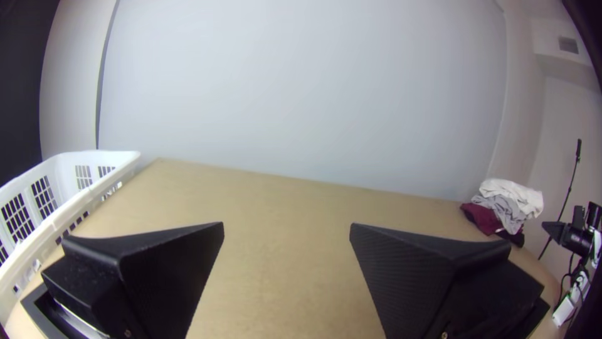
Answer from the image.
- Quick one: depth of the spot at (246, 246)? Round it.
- around 29 cm
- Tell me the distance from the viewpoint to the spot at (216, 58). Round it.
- around 56 cm
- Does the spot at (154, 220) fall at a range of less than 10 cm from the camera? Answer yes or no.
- no
